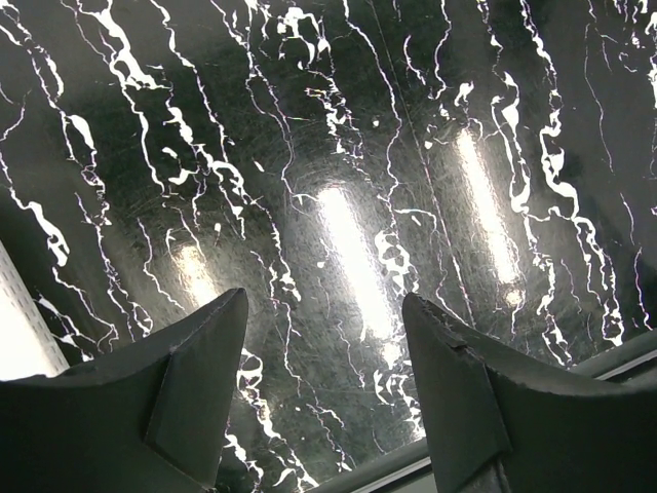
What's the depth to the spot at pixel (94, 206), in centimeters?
30.8

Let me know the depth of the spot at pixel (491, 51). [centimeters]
33.6

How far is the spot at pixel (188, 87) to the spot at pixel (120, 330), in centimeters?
20.1

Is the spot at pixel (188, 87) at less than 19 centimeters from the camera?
no

